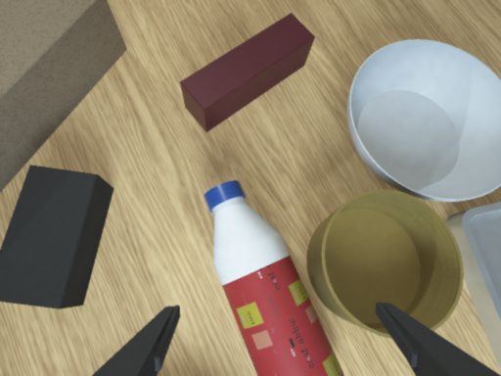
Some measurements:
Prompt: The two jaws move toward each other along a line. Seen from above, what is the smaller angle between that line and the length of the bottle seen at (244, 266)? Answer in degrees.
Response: 67 degrees

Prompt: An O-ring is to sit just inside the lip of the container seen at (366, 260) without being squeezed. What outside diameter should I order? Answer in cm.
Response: 9.7 cm

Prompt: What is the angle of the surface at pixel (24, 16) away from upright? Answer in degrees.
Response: 90 degrees

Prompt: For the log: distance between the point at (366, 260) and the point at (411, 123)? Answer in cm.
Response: 14.5 cm

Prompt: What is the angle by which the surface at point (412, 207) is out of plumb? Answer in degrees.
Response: 3 degrees

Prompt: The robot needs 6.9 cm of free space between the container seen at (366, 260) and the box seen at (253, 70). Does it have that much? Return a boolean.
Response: True

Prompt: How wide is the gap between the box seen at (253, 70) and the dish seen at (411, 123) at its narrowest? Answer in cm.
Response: 4.9 cm

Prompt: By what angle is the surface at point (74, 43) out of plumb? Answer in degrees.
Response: 0 degrees

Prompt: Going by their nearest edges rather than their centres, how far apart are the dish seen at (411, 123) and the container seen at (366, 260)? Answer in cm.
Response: 0.8 cm

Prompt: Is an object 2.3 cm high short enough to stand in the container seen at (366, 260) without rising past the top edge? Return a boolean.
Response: True

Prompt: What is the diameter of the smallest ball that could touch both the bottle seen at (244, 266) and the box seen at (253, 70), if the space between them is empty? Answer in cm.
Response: 6.2 cm

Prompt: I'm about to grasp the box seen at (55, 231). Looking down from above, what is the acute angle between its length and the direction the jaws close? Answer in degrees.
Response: 82 degrees

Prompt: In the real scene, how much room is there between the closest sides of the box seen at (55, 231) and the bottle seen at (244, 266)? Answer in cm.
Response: 7.8 cm

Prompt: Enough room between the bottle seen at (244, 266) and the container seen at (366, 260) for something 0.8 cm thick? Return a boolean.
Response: True

